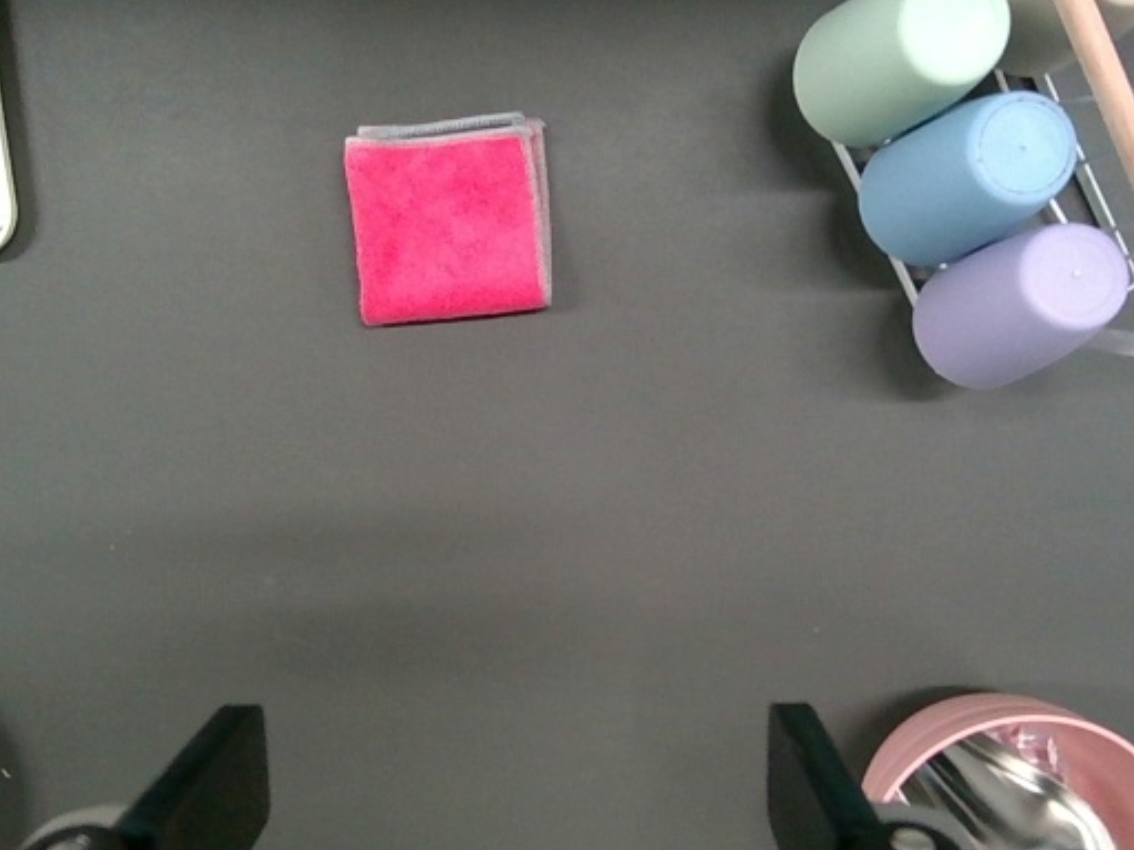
Find the distance between the pink bowl at 1110,771 and the camera. Measure in centimetres. Answer in JSON.
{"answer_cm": 55.2}
is the pink cloth at 450,206 thinner than 8 cm across
Answer in JSON.
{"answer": false}
